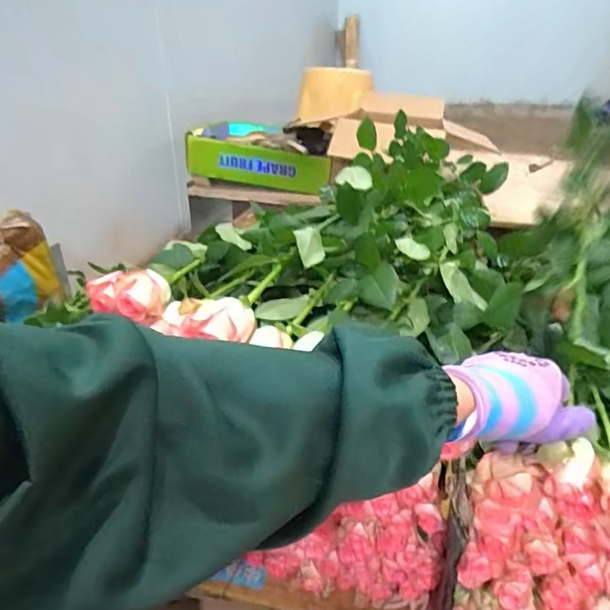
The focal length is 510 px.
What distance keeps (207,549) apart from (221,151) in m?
1.266

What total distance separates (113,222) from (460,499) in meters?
1.374

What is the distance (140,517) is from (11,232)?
83.2cm

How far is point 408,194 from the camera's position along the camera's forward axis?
0.693 m

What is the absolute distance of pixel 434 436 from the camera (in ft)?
1.045

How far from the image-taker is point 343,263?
1.833ft

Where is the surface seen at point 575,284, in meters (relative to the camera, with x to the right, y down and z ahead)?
(0.305, -0.024, 0.582)

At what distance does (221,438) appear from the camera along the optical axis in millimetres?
281

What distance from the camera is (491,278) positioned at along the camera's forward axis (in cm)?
67.6

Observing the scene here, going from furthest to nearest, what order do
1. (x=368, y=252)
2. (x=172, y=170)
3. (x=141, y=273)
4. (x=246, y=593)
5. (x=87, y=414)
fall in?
(x=172, y=170)
(x=246, y=593)
(x=368, y=252)
(x=141, y=273)
(x=87, y=414)

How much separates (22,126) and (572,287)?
1.358 meters

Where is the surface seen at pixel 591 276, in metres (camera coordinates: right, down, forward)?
(0.334, -0.034, 0.603)

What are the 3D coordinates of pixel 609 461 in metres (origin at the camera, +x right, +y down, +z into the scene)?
(0.245, 0.126, 0.416)

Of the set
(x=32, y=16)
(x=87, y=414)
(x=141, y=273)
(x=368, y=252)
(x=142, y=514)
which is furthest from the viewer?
(x=32, y=16)

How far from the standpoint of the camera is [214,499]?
28.1 centimetres

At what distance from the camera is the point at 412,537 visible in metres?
0.540

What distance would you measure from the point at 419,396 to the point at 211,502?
134 mm

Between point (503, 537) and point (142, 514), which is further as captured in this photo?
point (503, 537)

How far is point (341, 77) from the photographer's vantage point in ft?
5.447

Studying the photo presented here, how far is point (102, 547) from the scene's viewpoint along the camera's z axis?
26.9 centimetres

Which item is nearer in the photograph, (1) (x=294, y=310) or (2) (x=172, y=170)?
(1) (x=294, y=310)

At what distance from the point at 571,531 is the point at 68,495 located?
0.423 metres
